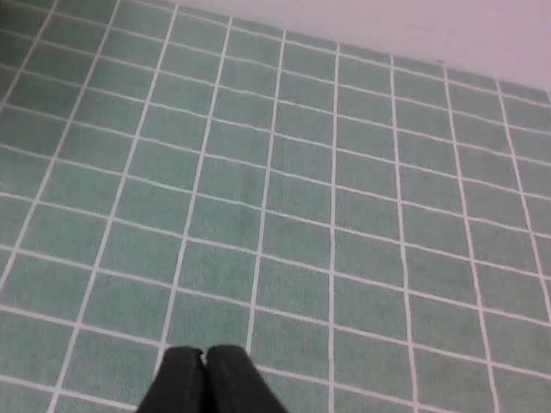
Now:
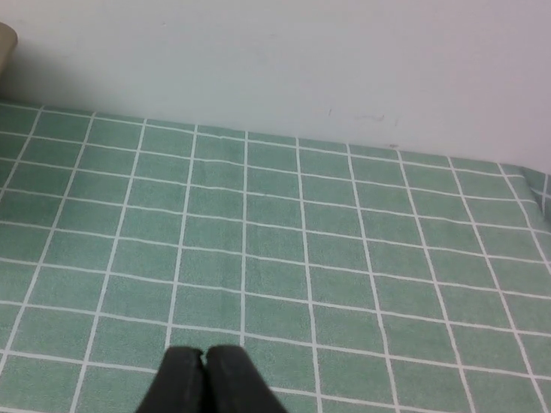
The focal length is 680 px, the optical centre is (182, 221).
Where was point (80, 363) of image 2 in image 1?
[90, 269]
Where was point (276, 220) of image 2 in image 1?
[305, 134]
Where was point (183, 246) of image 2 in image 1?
[205, 153]
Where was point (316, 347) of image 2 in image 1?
[334, 274]
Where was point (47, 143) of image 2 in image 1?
[69, 22]
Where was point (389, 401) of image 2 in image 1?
[402, 337]
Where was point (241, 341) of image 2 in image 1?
[257, 262]
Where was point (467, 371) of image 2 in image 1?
[486, 314]
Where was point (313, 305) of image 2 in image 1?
[335, 230]
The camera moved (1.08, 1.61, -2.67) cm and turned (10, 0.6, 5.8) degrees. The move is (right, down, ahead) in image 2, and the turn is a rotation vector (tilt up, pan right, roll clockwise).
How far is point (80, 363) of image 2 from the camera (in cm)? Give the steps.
In image 1: (90, 269)
Lens distortion: small
Without the rotation = (90, 269) rotated by (-10, -0.6, -5.8) degrees = (92, 401)
Disparity in y = 401 - 363 = 38 px
Pixels from centre = 401 - 221 = 180 px
Depth = (focal length * move down - pixels from centre * move ahead) / disparity = (680 * 1.61 - 180 * (-2.67)) / 38 = (1094.8 - (-480.6)) / 38 = 1575.4 / 38 = 41.5 cm
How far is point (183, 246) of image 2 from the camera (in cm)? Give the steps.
In image 1: (205, 153)
Lens distortion: small
Without the rotation = (205, 153) rotated by (-10, -0.6, -5.8) degrees = (197, 270)
Disparity in y = 270 - 246 = 24 px
Pixels from centre = 270 - 221 = 49 px
Depth = (focal length * move down - pixels from centre * move ahead) / disparity = (680 * 1.61 - 49 * (-2.67)) / 24 = (1094.8 - (-130.83)) / 24 = 1225.63 / 24 = 51.1 cm
